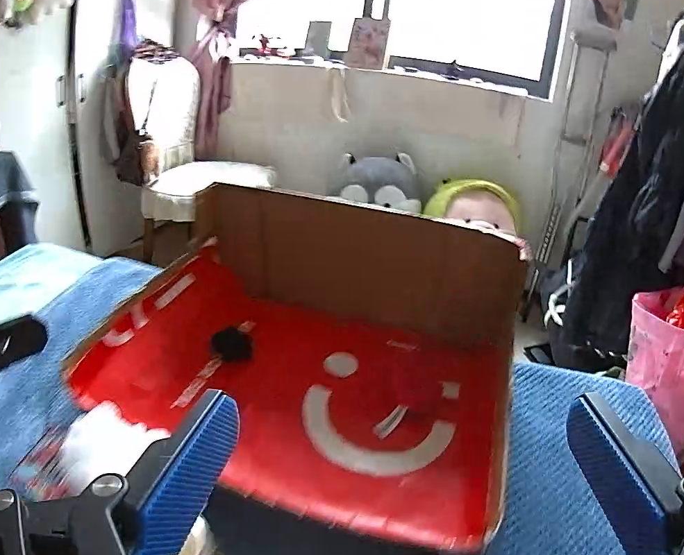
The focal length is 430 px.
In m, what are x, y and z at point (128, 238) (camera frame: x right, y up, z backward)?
(-1.107, 0.195, -2.020)

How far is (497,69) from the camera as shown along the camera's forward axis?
1584 millimetres

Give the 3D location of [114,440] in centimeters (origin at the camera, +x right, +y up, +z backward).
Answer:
(-14.2, -9.8, -22.3)

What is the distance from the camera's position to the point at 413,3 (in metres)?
1.580

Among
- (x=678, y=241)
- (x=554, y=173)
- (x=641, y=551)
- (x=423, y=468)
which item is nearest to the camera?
(x=641, y=551)

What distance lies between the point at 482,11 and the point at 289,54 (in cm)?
91.5

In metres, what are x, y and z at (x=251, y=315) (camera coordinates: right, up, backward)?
(-0.105, -0.043, -0.488)

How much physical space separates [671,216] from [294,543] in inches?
36.98

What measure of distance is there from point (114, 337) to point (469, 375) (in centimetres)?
35.3

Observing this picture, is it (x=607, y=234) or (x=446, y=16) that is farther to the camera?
(x=446, y=16)

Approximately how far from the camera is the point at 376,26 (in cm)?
164.3

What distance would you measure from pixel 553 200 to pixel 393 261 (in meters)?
1.453

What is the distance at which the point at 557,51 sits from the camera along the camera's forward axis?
1391mm

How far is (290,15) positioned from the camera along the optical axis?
1777 mm

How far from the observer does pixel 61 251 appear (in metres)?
0.607

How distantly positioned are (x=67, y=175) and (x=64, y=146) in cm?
12.7

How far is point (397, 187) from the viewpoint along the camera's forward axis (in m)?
1.701

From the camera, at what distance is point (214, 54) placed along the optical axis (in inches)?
73.23

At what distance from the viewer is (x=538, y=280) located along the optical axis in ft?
5.589

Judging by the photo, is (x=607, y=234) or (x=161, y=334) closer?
(x=161, y=334)

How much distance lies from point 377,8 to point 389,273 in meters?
1.683

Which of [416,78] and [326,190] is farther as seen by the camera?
[326,190]

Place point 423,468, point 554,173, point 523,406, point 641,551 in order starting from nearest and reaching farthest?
1. point 641,551
2. point 423,468
3. point 523,406
4. point 554,173
